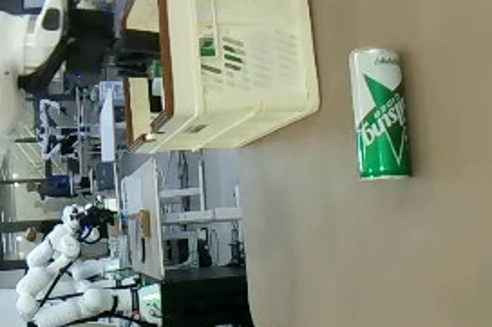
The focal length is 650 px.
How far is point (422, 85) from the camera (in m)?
0.61
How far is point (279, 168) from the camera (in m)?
1.00
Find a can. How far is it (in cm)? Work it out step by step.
Pixel: (375, 67)
Endpoints: (373, 49), (386, 177)
Apparent span = √((386 - 373)² + (177 - 49)²) = 129 px
Physical span ≈ 12.7 cm
Depth = focal length × physical span / apparent span = 650 × 12.7 / 129 = 64.0 cm
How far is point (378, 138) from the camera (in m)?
0.62
